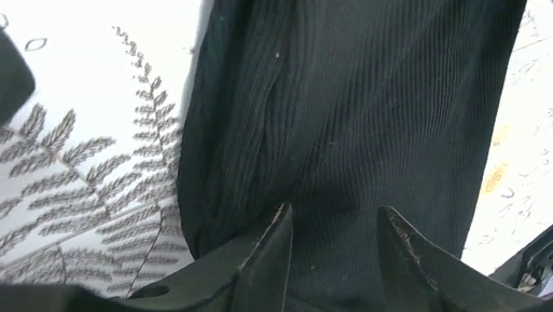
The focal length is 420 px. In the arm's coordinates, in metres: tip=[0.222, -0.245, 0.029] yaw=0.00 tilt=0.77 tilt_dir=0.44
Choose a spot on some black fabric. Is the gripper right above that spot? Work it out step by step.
Black fabric: at (358, 43)
Going straight down, the gripper lands at: (317, 203)
Gap right in the picture ≈ 0.018 m
Gap up in the picture ≈ 0.055 m
Picture right, in the arm's axes = (cos(yaw), sin(yaw)) = (cos(0.00), sin(0.00)) = (1.000, 0.000)
Picture up, in the arm's axes = (-sin(yaw), cos(yaw)) = (0.000, 1.000)
Move = gap right × picture right + gap up × picture up = 0.018 × (1.000, 0.000) + 0.055 × (0.000, 1.000) = (0.018, 0.055) m
New position = tip + move = (0.222, -0.245) + (0.018, 0.055) = (0.240, -0.190) m
Length of the move = √(0.018² + 0.055²) = 0.058 m
Lined up (within 0.02 m)? 0.058 ≥ 0.02, so no
